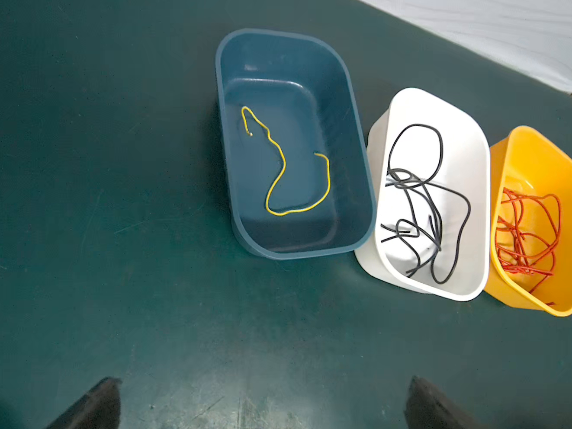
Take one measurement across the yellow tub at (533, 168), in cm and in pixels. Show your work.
True size ~ 25.2 cm
Opposite edges: (533, 309), (541, 134)
Size in pixels = sqrt((541 - 533)**2 + (309 - 134)**2) = 175 px
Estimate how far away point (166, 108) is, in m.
0.349
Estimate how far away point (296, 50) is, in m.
0.356
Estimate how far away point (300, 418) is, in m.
0.321
